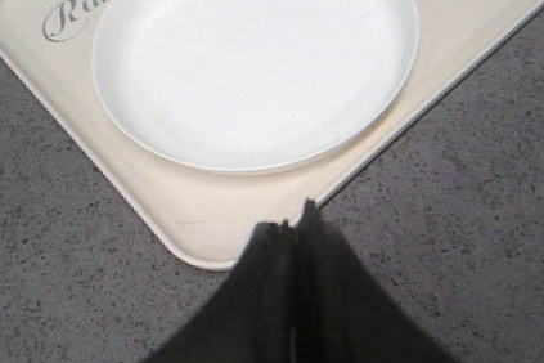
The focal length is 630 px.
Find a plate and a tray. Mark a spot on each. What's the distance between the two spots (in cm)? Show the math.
Plate: at (260, 43), depth ≈ 37.2 cm
Tray: at (36, 16), depth ≈ 40.5 cm
Offset across the image ≈ 14.6 cm
Depth offset = 40.5 - 37.2 = 3.3 cm
Total distance = √(offset across the image² + depth offset²) = √(14.6² + 3.3²) = 15.0 cm
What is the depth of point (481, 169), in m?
0.315
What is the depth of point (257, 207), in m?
0.314
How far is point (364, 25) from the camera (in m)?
0.370
